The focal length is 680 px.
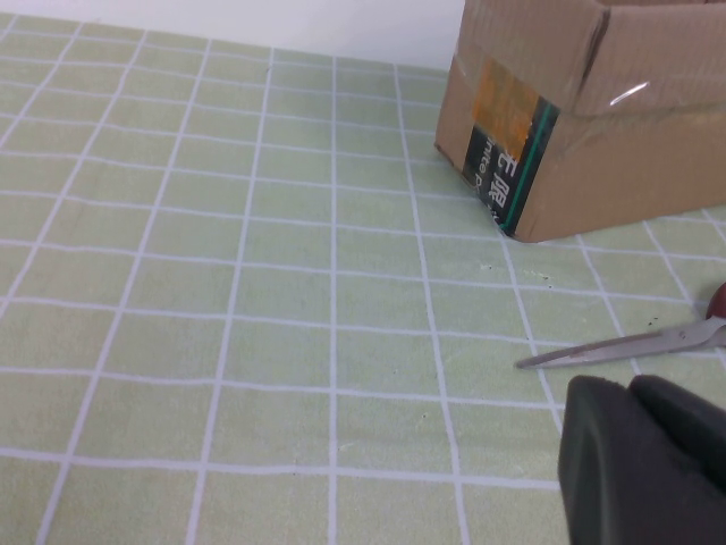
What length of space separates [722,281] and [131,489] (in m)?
0.324

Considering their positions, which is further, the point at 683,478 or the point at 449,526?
the point at 449,526

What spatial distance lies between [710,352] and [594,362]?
6.3 cm

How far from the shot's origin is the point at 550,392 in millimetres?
306

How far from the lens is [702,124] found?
380 mm

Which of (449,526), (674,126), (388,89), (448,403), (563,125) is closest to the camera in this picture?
(449,526)

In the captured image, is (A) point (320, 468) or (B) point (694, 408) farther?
(A) point (320, 468)

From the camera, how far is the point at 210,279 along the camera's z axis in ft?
1.095

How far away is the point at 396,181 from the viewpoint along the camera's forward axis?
1.386 feet

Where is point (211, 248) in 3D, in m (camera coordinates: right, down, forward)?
(-0.075, -0.017, 0.352)

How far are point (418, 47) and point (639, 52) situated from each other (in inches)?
9.98

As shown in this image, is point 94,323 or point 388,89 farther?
point 388,89

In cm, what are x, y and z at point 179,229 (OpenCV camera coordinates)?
(-9.3, -2.7, 35.9)

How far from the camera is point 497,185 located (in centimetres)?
39.5

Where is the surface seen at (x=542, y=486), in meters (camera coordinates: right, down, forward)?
(0.072, 0.080, 0.268)

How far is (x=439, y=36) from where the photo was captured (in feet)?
1.773

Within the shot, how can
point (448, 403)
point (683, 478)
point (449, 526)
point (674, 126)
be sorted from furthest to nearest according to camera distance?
point (674, 126) → point (448, 403) → point (449, 526) → point (683, 478)

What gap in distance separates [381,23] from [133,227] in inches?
11.04

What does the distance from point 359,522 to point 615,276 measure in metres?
0.210

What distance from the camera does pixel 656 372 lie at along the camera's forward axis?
12.76 inches

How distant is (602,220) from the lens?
1.319 ft

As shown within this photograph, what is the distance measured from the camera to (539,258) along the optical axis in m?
0.380

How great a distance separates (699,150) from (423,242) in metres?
0.169
